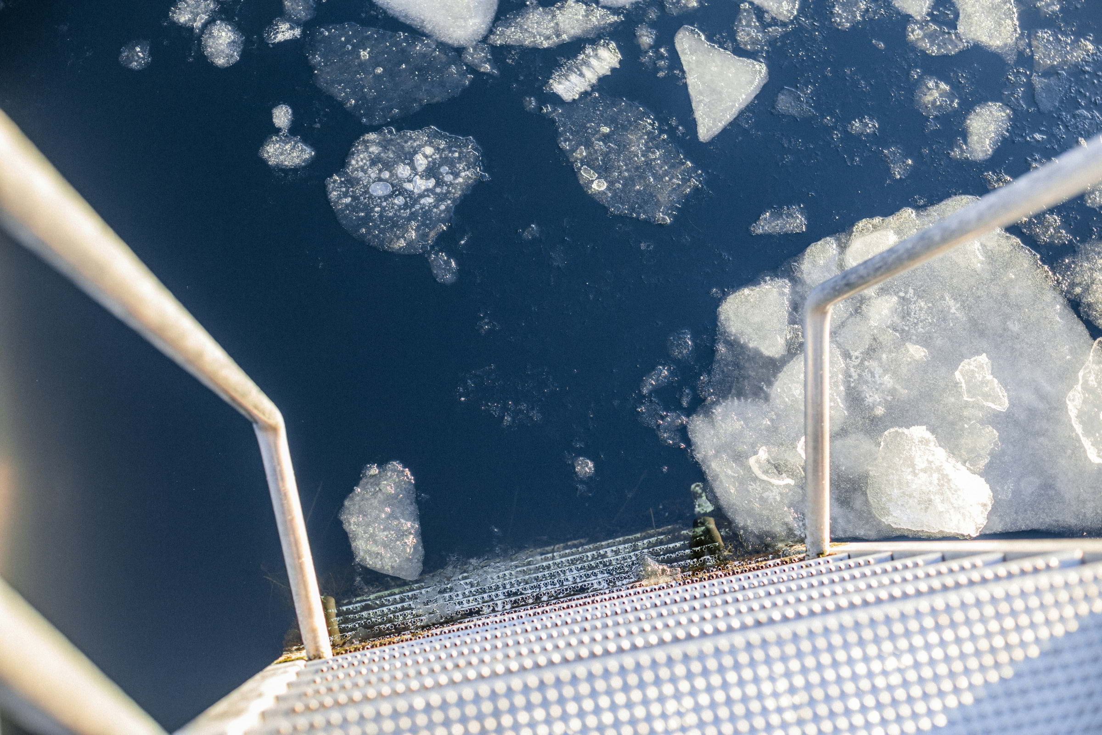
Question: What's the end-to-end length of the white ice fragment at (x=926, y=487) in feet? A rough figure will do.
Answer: 1 ft.

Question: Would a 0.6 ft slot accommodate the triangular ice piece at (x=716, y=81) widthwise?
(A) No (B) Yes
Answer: A

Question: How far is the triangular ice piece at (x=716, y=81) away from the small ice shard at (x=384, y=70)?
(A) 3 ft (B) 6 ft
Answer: A

